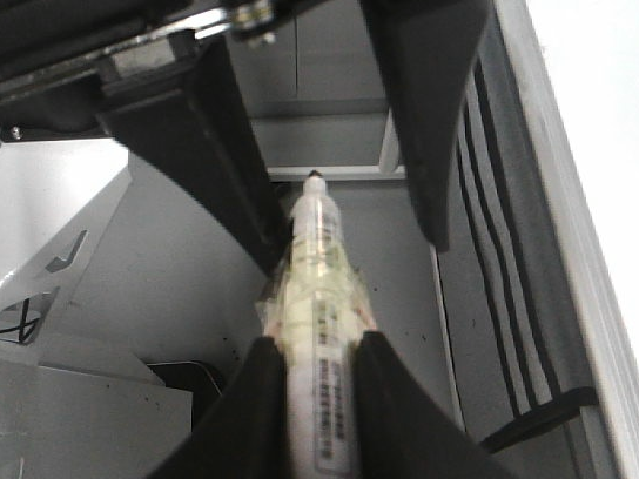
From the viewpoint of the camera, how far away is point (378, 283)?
1.167 m

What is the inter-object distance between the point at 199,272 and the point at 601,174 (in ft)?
3.227

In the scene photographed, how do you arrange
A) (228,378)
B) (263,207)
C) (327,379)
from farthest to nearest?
(228,378) → (263,207) → (327,379)

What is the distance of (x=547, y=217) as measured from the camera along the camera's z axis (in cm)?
31.3

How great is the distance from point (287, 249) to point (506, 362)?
1.280 feet

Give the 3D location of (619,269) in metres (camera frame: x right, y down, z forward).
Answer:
(0.144, 0.014, 0.279)

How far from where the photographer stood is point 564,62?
33.3cm

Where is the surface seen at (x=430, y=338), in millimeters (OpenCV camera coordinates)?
(213, 190, 1111)

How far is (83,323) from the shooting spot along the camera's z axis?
3.778 feet

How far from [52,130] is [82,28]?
245 mm

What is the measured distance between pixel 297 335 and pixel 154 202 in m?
1.213

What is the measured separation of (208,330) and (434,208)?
1.041 metres

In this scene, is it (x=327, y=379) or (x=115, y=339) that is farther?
(x=115, y=339)

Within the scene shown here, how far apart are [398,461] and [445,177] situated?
3.08 inches

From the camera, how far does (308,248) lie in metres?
0.136

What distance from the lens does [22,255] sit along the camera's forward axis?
1.390 ft

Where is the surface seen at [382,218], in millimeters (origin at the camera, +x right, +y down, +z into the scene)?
(135, -44, 1232)

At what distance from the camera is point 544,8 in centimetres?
35.6

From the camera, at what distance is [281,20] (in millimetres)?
102

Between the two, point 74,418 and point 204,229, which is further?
point 204,229

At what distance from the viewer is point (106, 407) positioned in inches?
26.35

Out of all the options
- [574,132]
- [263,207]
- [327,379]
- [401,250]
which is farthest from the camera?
[401,250]

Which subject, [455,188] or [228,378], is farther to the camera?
[228,378]
